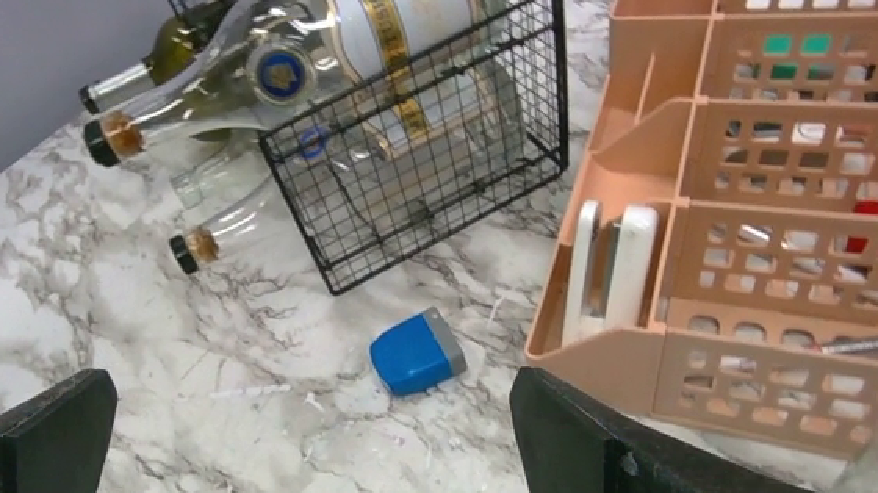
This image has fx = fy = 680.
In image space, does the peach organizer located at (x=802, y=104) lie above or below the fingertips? Above.
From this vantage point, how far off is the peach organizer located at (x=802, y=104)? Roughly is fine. 36 centimeters.
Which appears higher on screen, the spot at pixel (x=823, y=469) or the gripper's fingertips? The gripper's fingertips.
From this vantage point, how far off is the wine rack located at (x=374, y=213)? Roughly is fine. 46 centimeters.
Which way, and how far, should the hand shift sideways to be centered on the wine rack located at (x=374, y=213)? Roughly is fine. Right by 3 centimeters.
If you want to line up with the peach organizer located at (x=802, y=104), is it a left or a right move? Right.
